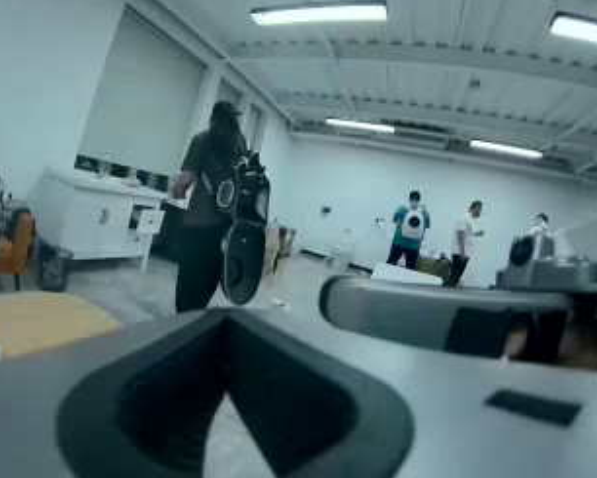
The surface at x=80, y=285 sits 1.87 m from the camera.
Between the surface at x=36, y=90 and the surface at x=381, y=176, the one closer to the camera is the surface at x=36, y=90.
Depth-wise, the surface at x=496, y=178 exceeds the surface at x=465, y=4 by 3.21 m.
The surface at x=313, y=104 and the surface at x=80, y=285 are 4.26 m apart.
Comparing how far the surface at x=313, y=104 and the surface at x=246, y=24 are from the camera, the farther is the surface at x=313, y=104.
